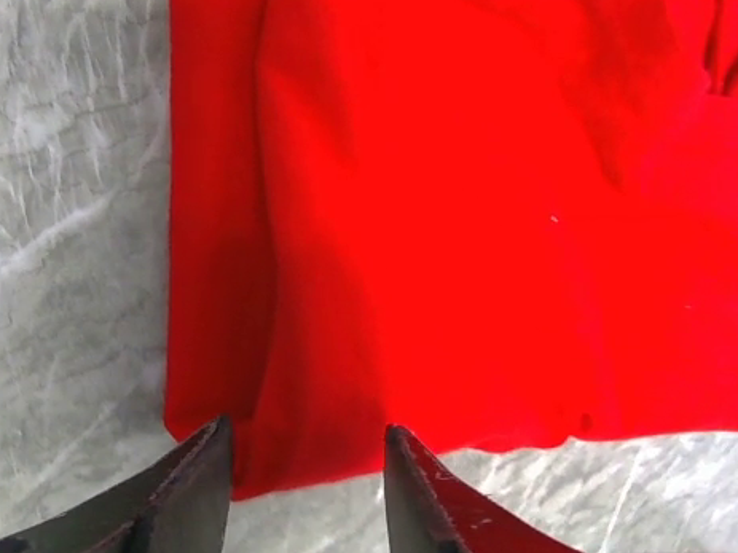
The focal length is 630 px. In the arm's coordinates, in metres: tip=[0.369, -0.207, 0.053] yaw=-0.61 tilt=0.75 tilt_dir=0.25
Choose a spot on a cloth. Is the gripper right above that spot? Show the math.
Cloth: at (574, 171)
Where the gripper would land: (275, 411)
Offset right in the picture ~ 0.121 m
Offset up in the picture ~ 0.058 m
Picture right, in the arm's axes = (cos(yaw), sin(yaw)) = (cos(-0.61), sin(-0.61)) = (0.820, -0.573)
Picture up, in the arm's axes = (-sin(yaw), cos(yaw)) = (0.573, 0.820)
Move = offset right * picture right + offset up * picture up = 0.121 * (0.820, -0.573) + 0.058 * (0.573, 0.820) = (0.132, -0.022) m
Goal = tip + move = (0.369, -0.207) + (0.132, -0.022) = (0.501, -0.229) m
Length of the move = sqrt(0.132**2 + (-0.022)**2) = 0.134 m
Lined up (within 0.02 m)? 0.134 >= 0.02, so no
